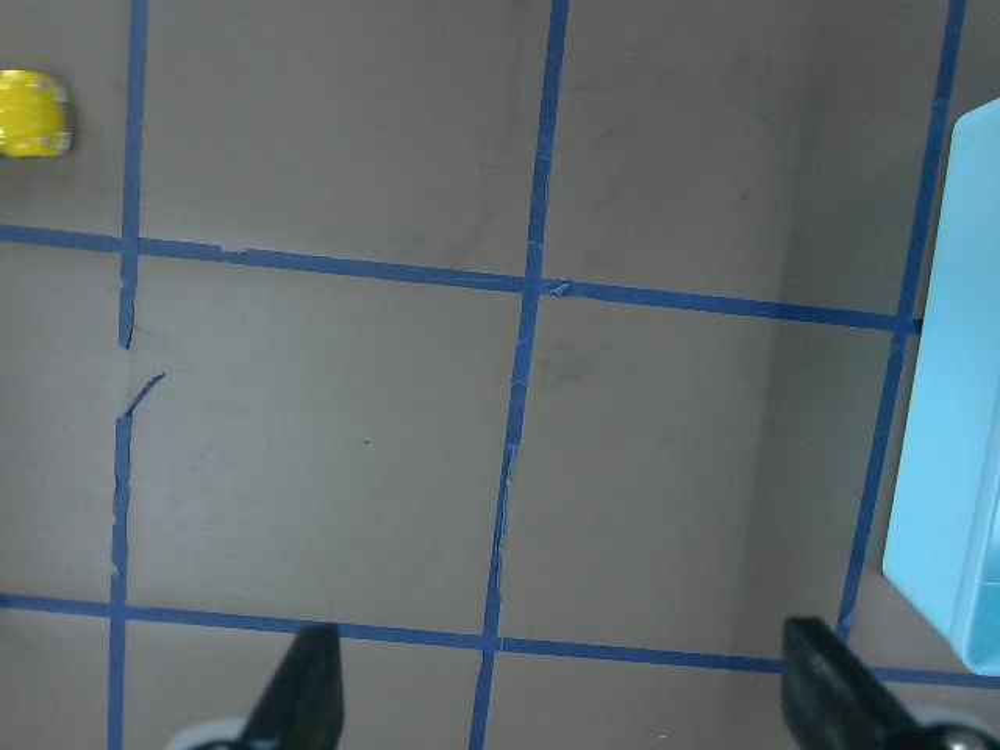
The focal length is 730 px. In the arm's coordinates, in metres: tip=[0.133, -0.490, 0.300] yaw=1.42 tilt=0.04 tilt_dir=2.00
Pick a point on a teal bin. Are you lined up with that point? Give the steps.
Teal bin: at (942, 547)
Spot straight below the gripper: (509, 422)
Offset right in the picture ≈ 0.248 m
Offset up in the picture ≈ -0.073 m
Picture right, in the arm's axes = (cos(yaw), sin(yaw)) = (cos(1.42), sin(1.42)) = (0.150, 0.989)
Picture up, in the arm's axes = (-sin(yaw), cos(yaw)) = (-0.989, 0.150)
Move = offset right × picture right + offset up × picture up = 0.248 × (0.150, 0.989) + (-0.073) × (-0.989, 0.150) = (0.109, 0.234) m
Goal = tip + move = (0.133, -0.490) + (0.109, 0.234) = (0.242, -0.256) m
Distance to move = √(0.109² + 0.234²) = 0.258 m
Lined up (within 0.02 m)? 0.258 ≥ 0.02, so no
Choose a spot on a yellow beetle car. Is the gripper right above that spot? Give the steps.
Yellow beetle car: at (33, 97)
Spot straight below the gripper: (509, 422)
Offset right in the picture ≈ -0.268 m
Offset up in the picture ≈ 0.199 m
Picture right, in the arm's axes = (cos(yaw), sin(yaw)) = (cos(1.42), sin(1.42)) = (0.150, 0.989)
Picture up, in the arm's axes = (-sin(yaw), cos(yaw)) = (-0.989, 0.150)
Move = offset right × picture right + offset up × picture up = -0.268 × (0.150, 0.989) + 0.199 × (-0.989, 0.150) = (-0.237, -0.235) m
Goal = tip + move = (0.133, -0.490) + (-0.237, -0.235) = (-0.104, -0.725) m
Distance to move = √((-0.237)² + (-0.235)²) = 0.334 m
Lined up (within 0.02 m)? 0.334 ≥ 0.02, so no
